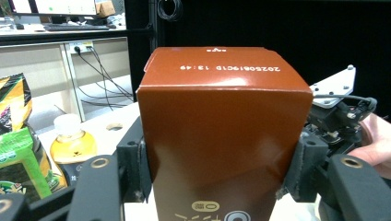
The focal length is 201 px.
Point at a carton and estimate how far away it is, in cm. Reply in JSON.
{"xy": [221, 138], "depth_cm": 7.2}
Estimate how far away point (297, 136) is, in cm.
7.3
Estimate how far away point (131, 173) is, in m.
0.074
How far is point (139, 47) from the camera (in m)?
1.434
